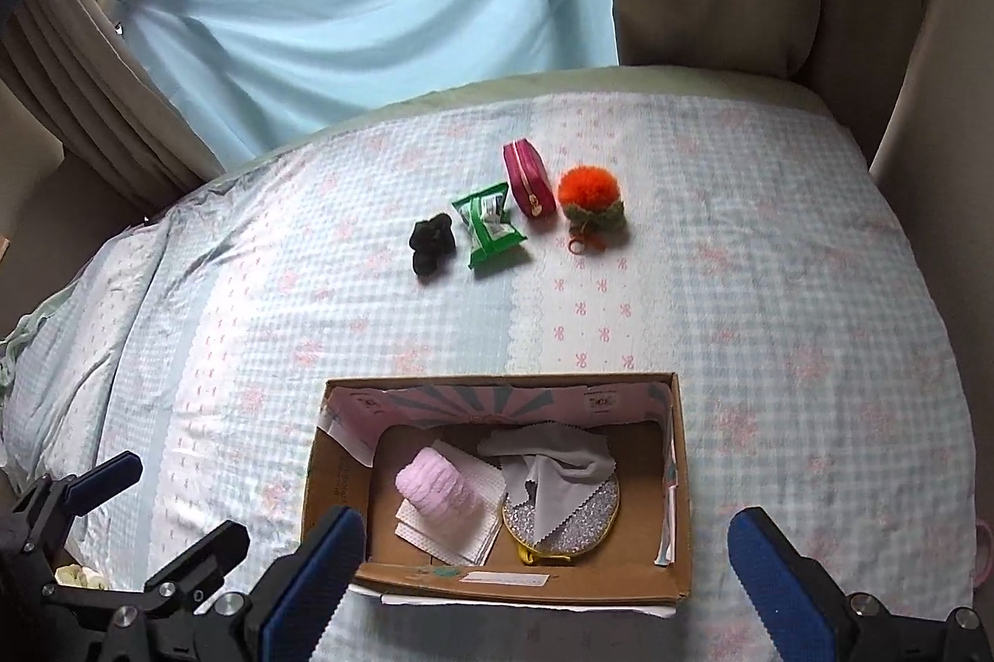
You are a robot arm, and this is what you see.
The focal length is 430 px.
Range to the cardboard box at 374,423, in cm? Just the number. 42.9
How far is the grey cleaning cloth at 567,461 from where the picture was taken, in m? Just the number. 0.376
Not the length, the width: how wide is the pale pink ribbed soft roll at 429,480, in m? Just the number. 0.067
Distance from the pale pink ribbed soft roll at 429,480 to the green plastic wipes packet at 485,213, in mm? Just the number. 319
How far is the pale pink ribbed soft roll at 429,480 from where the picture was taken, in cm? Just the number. 36.5
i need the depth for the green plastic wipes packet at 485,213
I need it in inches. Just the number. 19.3
